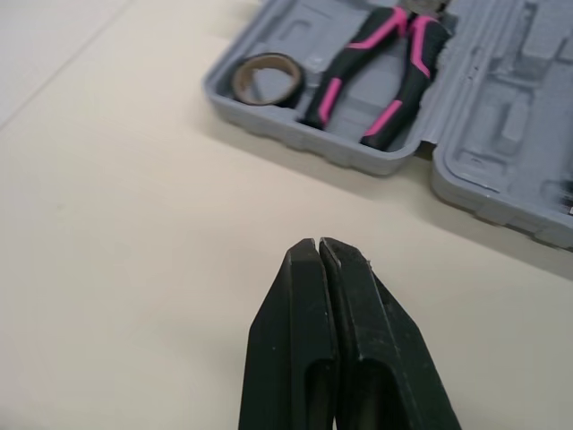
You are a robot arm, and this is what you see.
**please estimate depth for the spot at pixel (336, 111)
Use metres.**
0.197

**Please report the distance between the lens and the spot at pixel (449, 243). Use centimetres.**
16.2

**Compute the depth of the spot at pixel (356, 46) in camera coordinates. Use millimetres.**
199

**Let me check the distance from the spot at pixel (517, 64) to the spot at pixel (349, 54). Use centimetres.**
9.2

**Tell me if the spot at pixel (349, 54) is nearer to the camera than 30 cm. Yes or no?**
yes

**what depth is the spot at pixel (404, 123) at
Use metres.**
0.177

